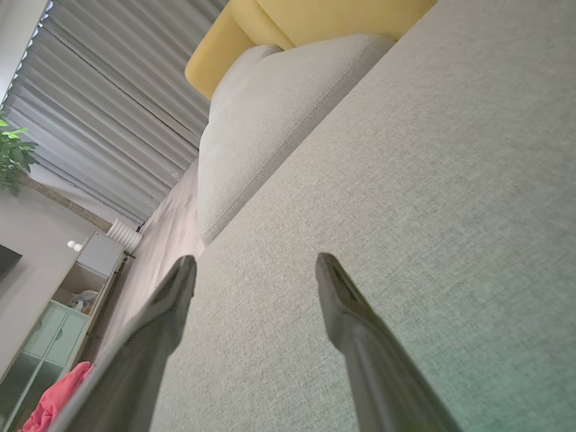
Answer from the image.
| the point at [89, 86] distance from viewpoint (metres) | 3.10 |
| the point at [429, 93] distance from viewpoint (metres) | 0.25 |
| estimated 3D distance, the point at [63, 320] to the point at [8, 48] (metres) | 2.92 |
